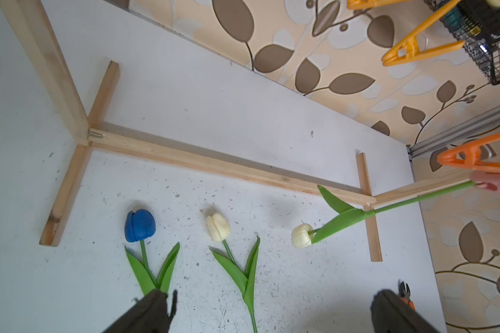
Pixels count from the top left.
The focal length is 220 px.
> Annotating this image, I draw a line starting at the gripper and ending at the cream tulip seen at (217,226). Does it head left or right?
left
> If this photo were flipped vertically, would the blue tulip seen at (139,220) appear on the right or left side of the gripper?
left
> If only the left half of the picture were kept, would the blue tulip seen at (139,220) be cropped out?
no
